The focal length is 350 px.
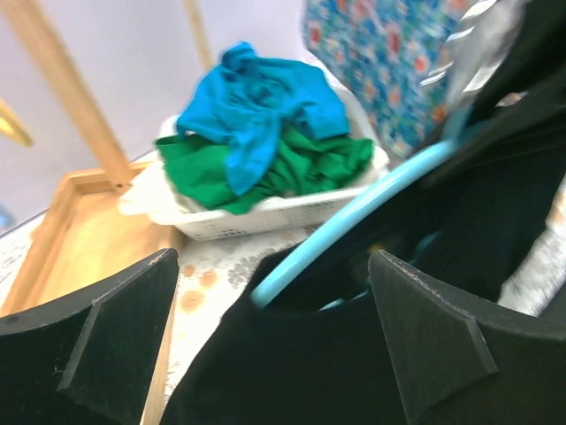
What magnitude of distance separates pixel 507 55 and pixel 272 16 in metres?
0.758

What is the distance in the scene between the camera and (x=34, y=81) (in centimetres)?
57.5

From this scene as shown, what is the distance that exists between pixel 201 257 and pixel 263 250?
101mm

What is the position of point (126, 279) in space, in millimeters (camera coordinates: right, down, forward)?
(-46, 19, 106)

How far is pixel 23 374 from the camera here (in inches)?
2.37

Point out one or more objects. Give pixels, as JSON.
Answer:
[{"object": "t-shirt", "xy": [292, 372]}]

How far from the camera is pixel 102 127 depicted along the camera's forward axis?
0.558 metres

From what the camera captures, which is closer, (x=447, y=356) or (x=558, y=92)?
(x=447, y=356)

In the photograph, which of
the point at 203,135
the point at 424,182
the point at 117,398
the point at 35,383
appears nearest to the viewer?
the point at 35,383

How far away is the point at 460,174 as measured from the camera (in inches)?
8.49

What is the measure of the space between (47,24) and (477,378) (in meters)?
0.575

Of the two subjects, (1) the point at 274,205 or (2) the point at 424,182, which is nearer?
(2) the point at 424,182

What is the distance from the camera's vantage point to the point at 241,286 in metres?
0.518

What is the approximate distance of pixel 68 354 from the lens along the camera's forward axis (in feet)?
0.239

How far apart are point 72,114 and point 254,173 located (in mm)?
316

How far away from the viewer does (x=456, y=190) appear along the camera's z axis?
0.730 ft

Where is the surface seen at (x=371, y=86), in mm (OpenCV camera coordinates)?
(151, -203, 543)

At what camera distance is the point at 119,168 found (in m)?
0.619
